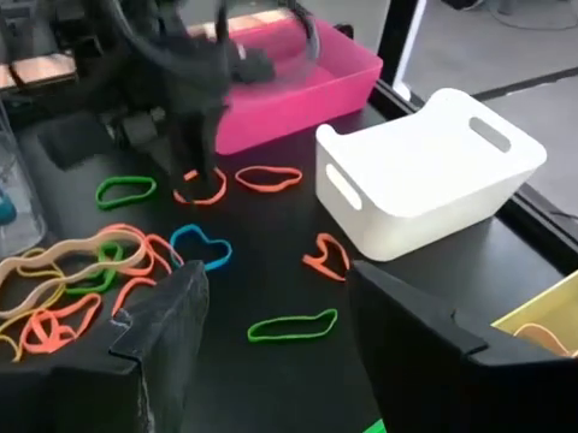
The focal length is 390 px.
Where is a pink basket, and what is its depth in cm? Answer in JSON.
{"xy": [276, 108], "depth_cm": 47.5}
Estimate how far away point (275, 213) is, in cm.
43.2
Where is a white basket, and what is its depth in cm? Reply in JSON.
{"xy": [414, 178], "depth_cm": 45.6}
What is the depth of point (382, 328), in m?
0.09
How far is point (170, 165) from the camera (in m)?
0.31
